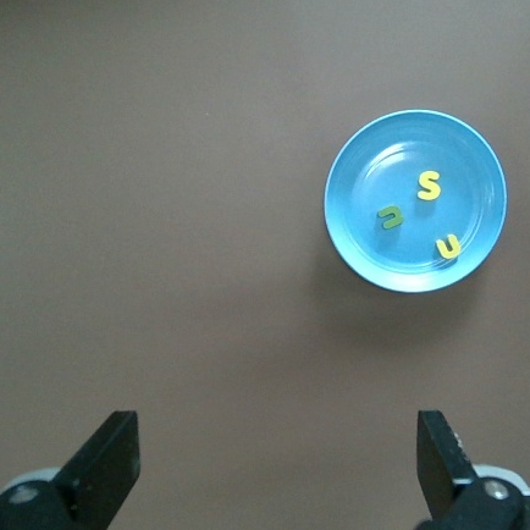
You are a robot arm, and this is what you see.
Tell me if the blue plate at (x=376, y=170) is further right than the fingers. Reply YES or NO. YES
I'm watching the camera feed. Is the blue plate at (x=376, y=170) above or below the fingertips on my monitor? above
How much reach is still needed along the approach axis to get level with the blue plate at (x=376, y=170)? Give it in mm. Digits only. 370
